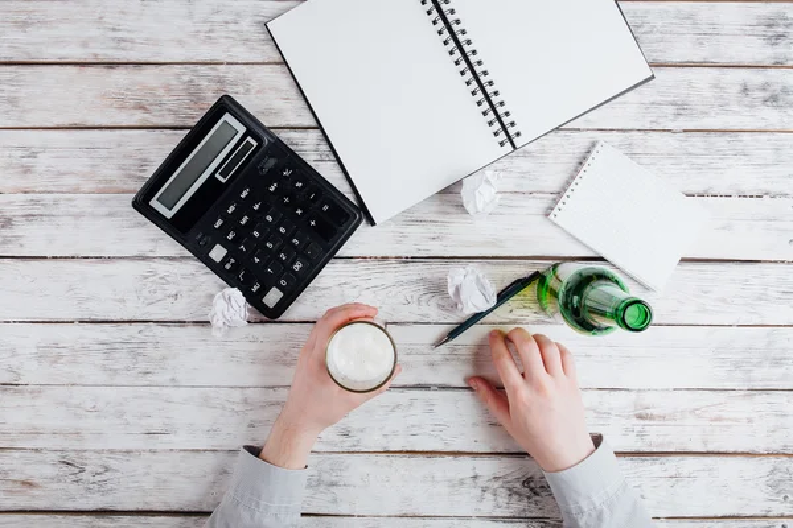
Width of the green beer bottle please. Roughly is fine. 66 millimeters.
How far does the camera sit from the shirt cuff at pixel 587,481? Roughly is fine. 897 millimeters.
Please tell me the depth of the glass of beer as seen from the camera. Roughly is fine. 836 millimeters.
